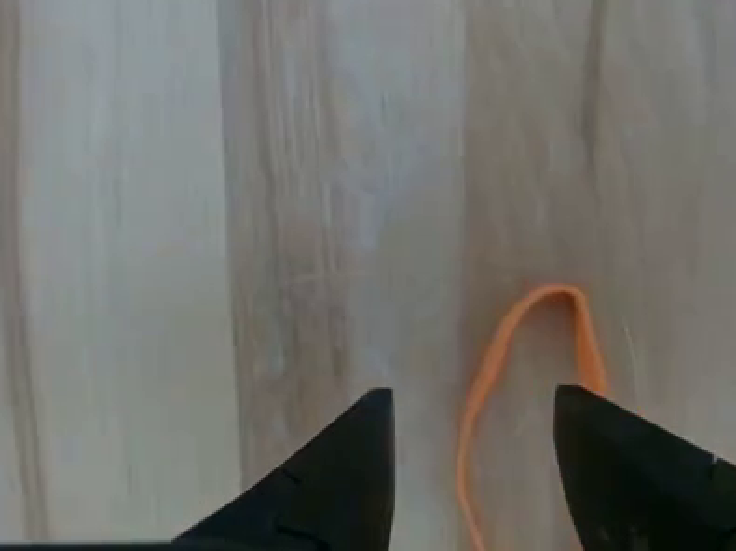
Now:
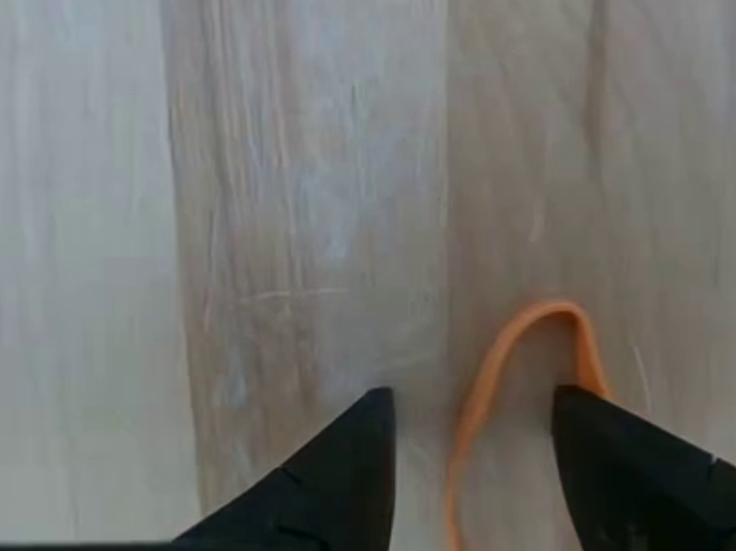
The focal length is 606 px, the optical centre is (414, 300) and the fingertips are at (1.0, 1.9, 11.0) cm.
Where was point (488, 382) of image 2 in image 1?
[495, 359]
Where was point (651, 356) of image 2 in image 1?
[637, 335]
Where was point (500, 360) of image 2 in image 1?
[507, 336]
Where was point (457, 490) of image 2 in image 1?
[468, 466]
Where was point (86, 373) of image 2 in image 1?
[146, 350]
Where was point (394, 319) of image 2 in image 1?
[414, 299]
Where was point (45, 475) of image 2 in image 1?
[106, 448]
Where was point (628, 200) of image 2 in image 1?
[618, 197]
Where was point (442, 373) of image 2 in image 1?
[456, 348]
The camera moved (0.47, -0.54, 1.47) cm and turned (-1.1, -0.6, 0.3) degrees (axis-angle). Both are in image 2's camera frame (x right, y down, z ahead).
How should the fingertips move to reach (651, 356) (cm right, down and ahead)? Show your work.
In image 1: (637, 335)
Lens distortion: small
Without the rotation = (637, 335) rotated by (1.1, 0.6, -0.3) degrees = (644, 322)
Shift in y = 322 − 356 = -34 px
Pixels from centre = 322 − 300 = 22 px
Depth = (focal length × move down − pixels from centre × move ahead) / shift = (606 × (-0.54) − 22 × 1.47) / (-34) = (-327.24 − 32.34) / (-34) = -359.58 / (-34) = 10.6 cm
Right of the camera = (x − centre x) × depth / focal length = (651 − 414) × 10.6 / 606 = 4.1 cm
Down from the camera = (y − centre y) × depth / focal length = (356 − 300) × 10.6 / 606 = 1.0 cm
From the fingertips = (right, down, depth) − fingertips = (4.1, 1.0, 10.6) − (1.0, 1.9, 11.0) = (3.1, -0.9, -0.4) cm
Is that point where the fingertips would close? maybe
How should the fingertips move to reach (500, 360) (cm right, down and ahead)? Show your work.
In image 1: (507, 336)
Lens distortion: small
Without the rotation = (507, 336) rotated by (1.1, 0.6, -0.3) degrees = (514, 324)
Shift in y = 324 − 360 = -36 px
Pixels from centre = 324 − 300 = 24 px
Depth = (focal length × move down − pixels from centre × move ahead) / shift = (606 × (-0.54) − 24 × 1.47) / (-36) = (-327.24 − 35.28) / (-36) = -362.52 / (-36) = 10.1 cm
Right of the camera = (x − centre x) × depth / focal length = (500 − 414) × 10.1 / 606 = 1.4 cm
Down from the camera = (y − centre y) × depth / focal length = (360 − 300) × 10.1 / 606 = 1.0 cm
From the fingertips = (right, down, depth) − fingertips = (1.4, 1.0, 10.1) − (1.0, 1.9, 11.0) = (0.4, -0.9, -0.9) cm
Is that point where the fingertips would close? maybe
